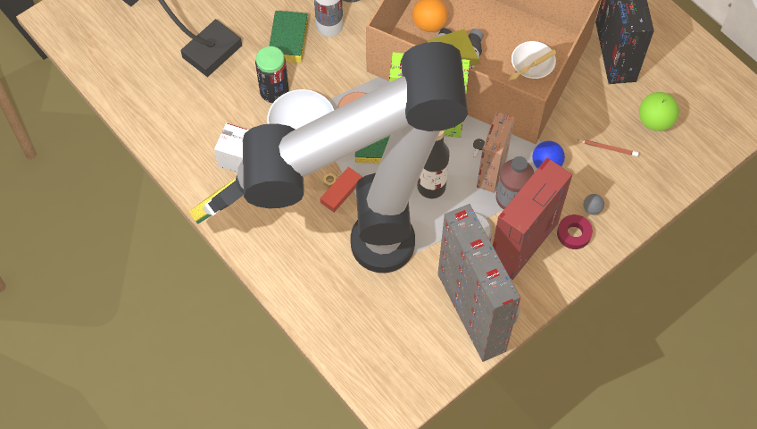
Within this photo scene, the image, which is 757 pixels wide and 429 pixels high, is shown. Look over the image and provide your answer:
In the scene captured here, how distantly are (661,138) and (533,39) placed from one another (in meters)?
0.36

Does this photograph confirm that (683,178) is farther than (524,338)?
Yes

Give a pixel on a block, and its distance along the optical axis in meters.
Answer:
[340, 189], 2.579 meters

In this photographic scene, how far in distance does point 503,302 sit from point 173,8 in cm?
109.3

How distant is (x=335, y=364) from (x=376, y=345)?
8.8 cm

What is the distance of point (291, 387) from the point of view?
305.2cm

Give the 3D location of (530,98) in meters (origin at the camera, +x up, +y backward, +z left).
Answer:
(0.231, -2.516, -0.304)

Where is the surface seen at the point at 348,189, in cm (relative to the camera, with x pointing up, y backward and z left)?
(5.2, -258.0, 6.1)

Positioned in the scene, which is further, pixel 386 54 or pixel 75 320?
pixel 75 320

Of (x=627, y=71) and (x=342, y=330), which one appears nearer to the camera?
(x=342, y=330)

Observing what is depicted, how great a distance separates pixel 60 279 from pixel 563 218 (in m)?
1.34

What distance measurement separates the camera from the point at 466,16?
2793 millimetres

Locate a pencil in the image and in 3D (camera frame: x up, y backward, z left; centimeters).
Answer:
(609, 147), at (13.9, -263.9, -48.3)

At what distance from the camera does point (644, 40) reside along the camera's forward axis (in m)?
2.58

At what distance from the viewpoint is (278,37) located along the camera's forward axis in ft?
8.95

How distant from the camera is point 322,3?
8.739 ft

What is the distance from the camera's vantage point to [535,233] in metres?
2.42

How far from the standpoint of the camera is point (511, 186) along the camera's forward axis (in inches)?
98.00

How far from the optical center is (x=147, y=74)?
272.8cm
